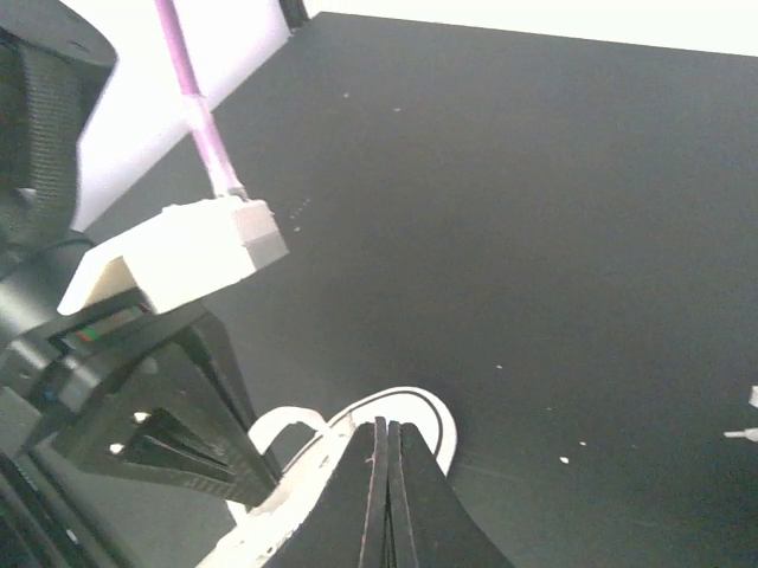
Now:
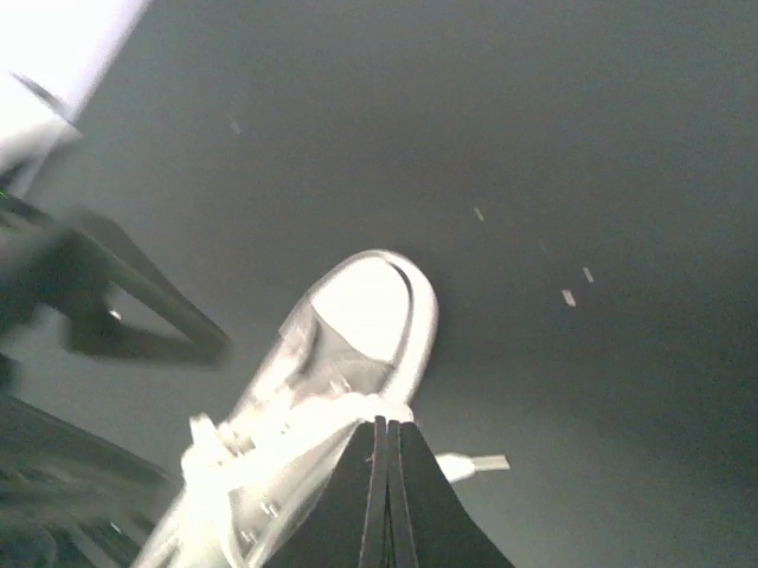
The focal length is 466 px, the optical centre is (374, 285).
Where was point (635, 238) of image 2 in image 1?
[625, 422]
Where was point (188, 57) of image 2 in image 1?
[265, 152]
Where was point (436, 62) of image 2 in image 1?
[483, 224]
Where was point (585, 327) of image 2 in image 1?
[575, 489]
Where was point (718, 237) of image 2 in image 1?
[689, 438]
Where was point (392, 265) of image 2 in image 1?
[428, 402]
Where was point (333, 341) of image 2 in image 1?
hidden
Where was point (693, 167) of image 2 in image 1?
[677, 374]
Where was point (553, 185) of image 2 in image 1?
[565, 359]
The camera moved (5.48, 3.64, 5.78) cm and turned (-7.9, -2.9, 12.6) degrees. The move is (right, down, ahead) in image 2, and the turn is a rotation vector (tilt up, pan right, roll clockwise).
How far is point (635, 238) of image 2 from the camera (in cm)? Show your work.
In image 1: (625, 422)
Lens distortion: small
With the camera's turn undone = (625, 422) rotated by (7.9, 2.9, -12.6) degrees = (667, 298)
Parallax in y = 298 - 238 = 60 px
Pixels from centre = 298 - 285 = 13 px
Depth = (focal length × move down - pixels from centre × move ahead) / parallax = (466 × 3.64 - 13 × 5.78) / 60 = (1696.24 - 75.14) / 60 = 1621.1 / 60 = 27.0 cm
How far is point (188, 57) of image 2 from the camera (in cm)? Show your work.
In image 1: (265, 152)
Lens distortion: small
With the camera's turn undone = (265, 152) rotated by (7.9, 2.9, -12.6) degrees = (251, 108)
Parallax in x = 251 - 188 = 63 px
Pixels from centre = 251 - 374 = -123 px
Depth = (focal length × move right - pixels from centre × move ahead) / parallax = (466 × 5.48 - (-123) × 5.78) / 63 = (2553.68 - (-710.94)) / 63 = 3264.62 / 63 = 51.8 cm
